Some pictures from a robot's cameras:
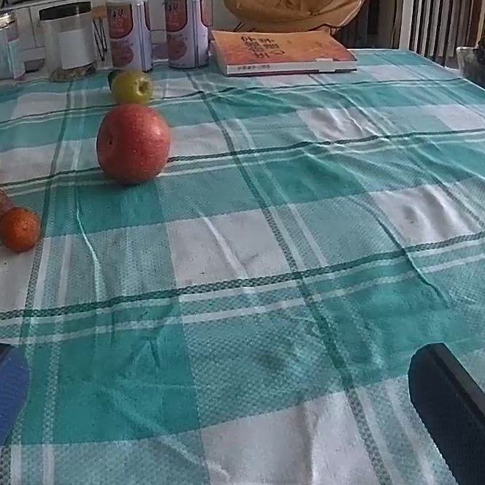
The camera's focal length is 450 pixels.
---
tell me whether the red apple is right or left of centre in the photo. left
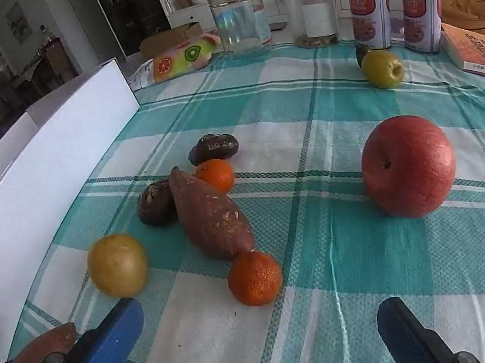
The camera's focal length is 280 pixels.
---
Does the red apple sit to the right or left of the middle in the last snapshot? right
